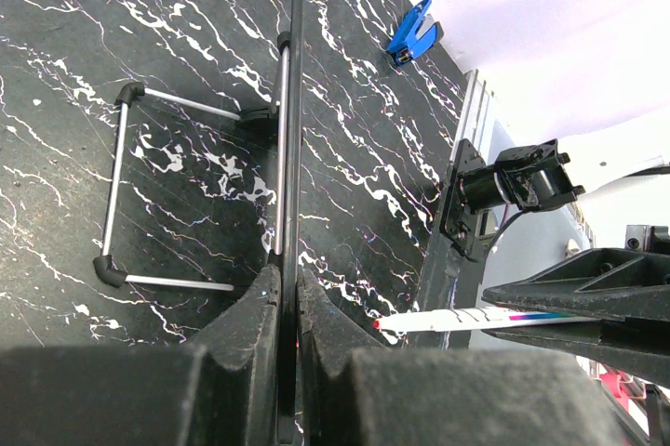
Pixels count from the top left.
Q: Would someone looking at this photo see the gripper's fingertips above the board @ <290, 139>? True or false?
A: False.
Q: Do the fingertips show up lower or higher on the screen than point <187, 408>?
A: Higher.
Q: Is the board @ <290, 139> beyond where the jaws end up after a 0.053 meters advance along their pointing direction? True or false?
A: False.
